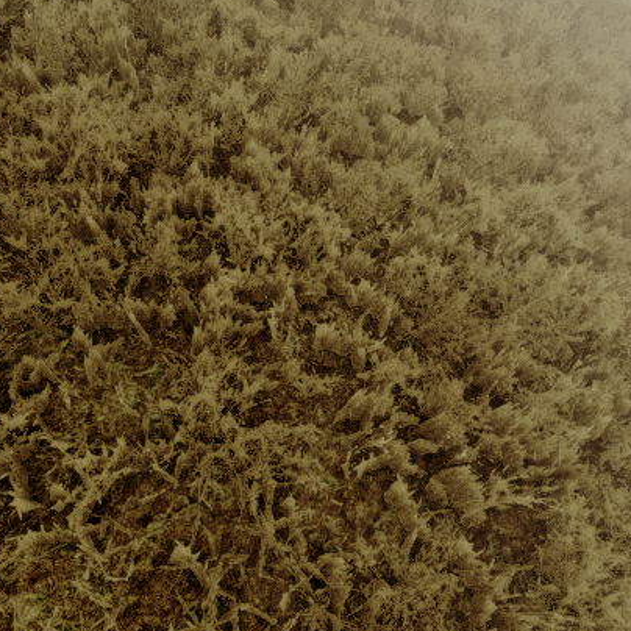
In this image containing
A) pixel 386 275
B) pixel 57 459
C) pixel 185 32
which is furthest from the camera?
pixel 185 32

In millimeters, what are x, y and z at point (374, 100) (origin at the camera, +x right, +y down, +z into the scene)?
(607, -2197, 4910)

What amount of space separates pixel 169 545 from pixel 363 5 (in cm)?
592

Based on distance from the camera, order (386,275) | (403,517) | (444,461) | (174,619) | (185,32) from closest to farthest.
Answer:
(174,619)
(403,517)
(444,461)
(386,275)
(185,32)

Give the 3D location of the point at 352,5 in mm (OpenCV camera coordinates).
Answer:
(453, -3753, 5758)

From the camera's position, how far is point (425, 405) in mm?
3594

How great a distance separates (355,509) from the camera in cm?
324

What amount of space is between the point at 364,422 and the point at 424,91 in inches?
145

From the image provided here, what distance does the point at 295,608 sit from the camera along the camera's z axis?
9.57 ft

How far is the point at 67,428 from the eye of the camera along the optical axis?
122 inches

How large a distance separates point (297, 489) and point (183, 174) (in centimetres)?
267

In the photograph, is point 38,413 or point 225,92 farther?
point 225,92

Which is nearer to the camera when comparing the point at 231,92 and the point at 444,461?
the point at 444,461

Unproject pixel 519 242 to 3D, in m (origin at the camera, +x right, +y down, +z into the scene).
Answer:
(1.86, -0.67, 4.37)

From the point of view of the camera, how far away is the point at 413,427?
142 inches

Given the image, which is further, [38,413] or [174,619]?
[38,413]

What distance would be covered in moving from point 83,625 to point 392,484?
175 centimetres

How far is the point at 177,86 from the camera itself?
431 cm

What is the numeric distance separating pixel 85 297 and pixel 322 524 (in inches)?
77.5

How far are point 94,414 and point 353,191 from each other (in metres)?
2.50

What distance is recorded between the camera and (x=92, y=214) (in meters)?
3.51

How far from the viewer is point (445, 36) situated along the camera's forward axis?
5922mm

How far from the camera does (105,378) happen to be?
3.27 meters
